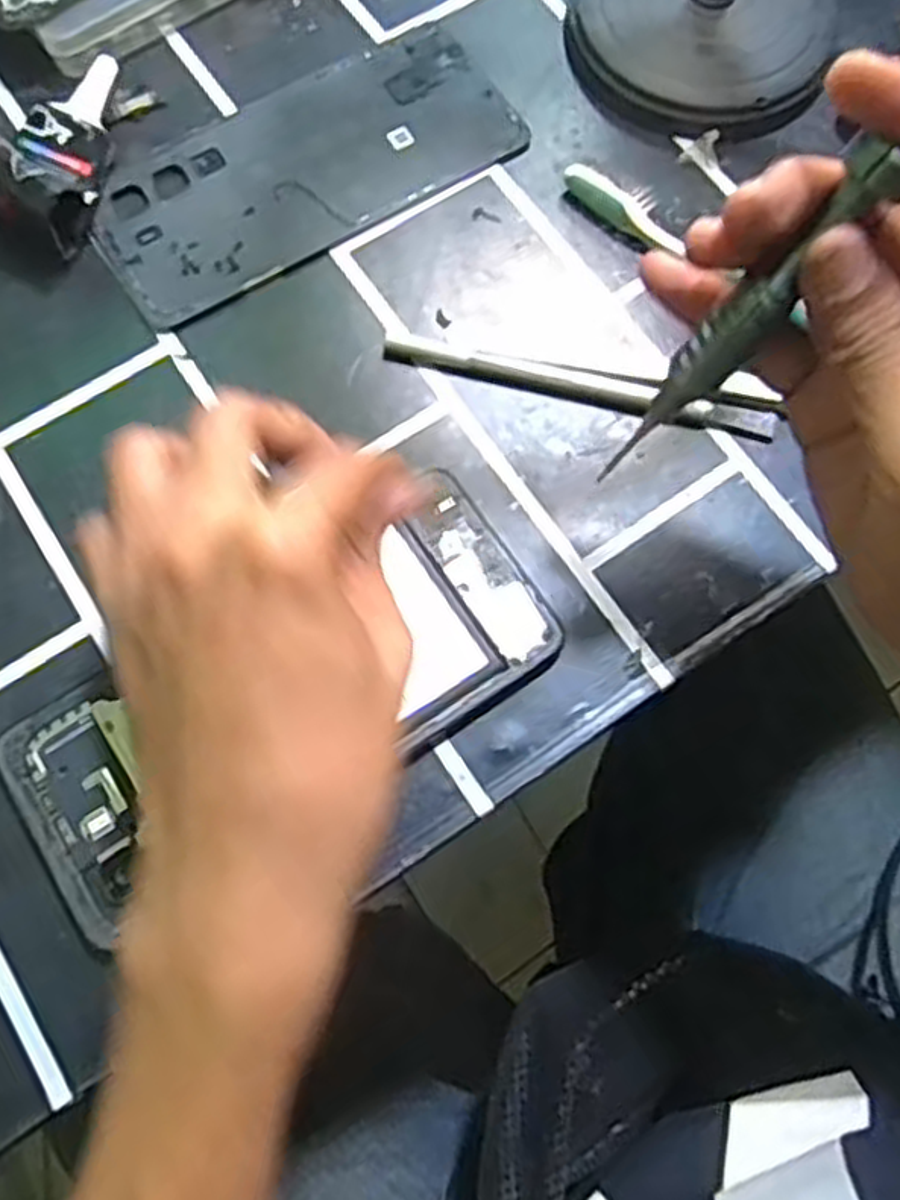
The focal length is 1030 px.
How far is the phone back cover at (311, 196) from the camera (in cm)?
39.4
